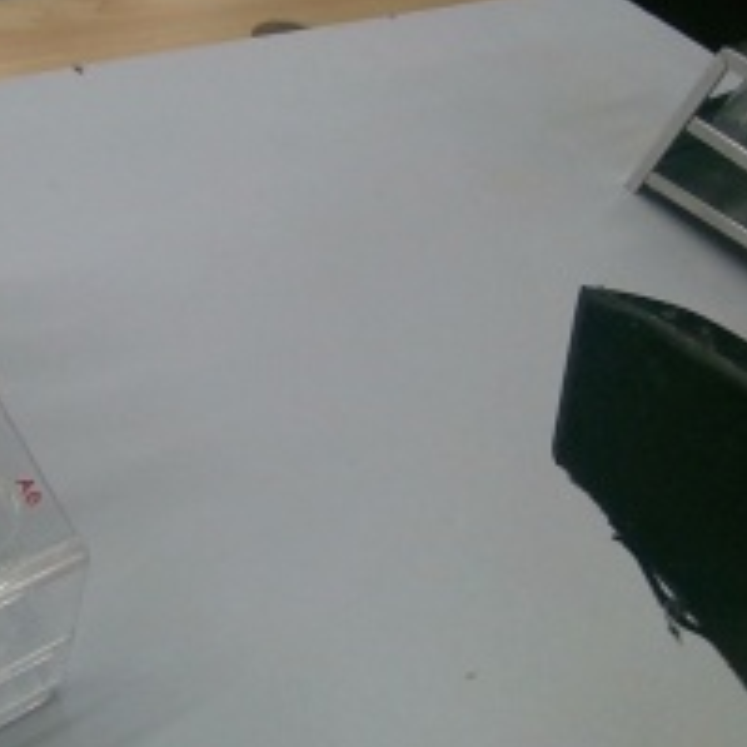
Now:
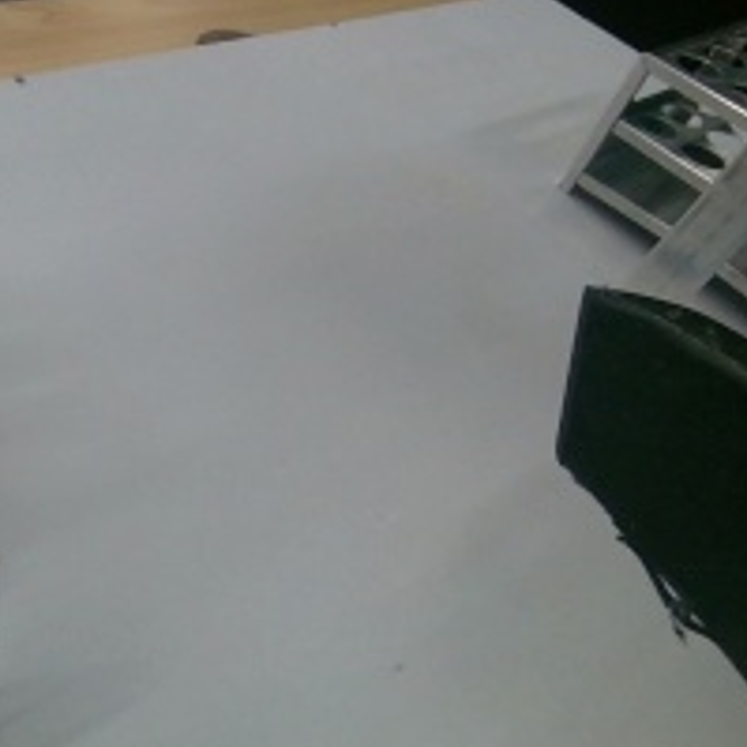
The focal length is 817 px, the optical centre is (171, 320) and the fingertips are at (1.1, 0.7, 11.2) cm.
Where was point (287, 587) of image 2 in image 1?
[351, 588]
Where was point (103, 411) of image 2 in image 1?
[169, 405]
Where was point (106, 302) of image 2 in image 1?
[168, 295]
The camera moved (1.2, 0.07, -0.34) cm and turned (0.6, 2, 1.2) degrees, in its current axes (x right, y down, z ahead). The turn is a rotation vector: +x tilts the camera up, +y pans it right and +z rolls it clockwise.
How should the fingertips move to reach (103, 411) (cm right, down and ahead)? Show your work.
In image 1: (169, 405)
Lens distortion: small
With the camera's turn undone = (169, 405) rotated by (-0.6, -2, -1.2) degrees = (142, 414)
Disparity in x = 142 - 103 = 39 px
Pixels from centre = 142 - 171 = -29 px
Depth = (focal length * move right - pixels from centre * move ahead) / disparity = (817 * 1.2 - (-29) * (-0.34)) / 39 = (980.4 - 9.86) / 39 = 970.54 / 39 = 24.9 cm
Right of the camera = (x - centre x) * depth / focal length = (103 - 171) * 24.9 / 817 = -2.1 cm
Down from the camera = (y - centre y) * depth / focal length = (411 - 320) * 24.9 / 817 = 2.8 cm
Offset = (right, down, depth) - fingertips = (-2.1, 2.8, 24.9) - (1.1, 0.7, 11.2) = (-3.2, 2.1, 13.7) cm
Is that point where the fingertips would close? no
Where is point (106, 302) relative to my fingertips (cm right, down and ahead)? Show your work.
In image 1: (168, 295)
Lens distortion: small
With the camera's turn undone = (168, 295) rotated by (-0.6, -2, -1.2) degrees = (139, 304)
Disparity in x = 139 - 106 = 33 px
Pixels from centre = 139 - 171 = -32 px
Depth = (focal length * move right - pixels from centre * move ahead) / disparity = (817 * 1.2 - (-32) * (-0.34)) / 33 = (980.4 - 10.88) / 33 = 969.52 / 33 = 29.4 cm
Right of the camera = (x - centre x) * depth / focal length = (106 - 171) * 29.4 / 817 = -2.3 cm
Down from the camera = (y - centre y) * depth / focal length = (302 - 320) * 29.4 / 817 = -0.6 cm
Offset = (right, down, depth) - fingertips = (-2.3, -0.6, 29.4) - (1.1, 0.7, 11.2) = (-3.4, -1.3, 18.2) cm
Is that point where the fingertips would close? no
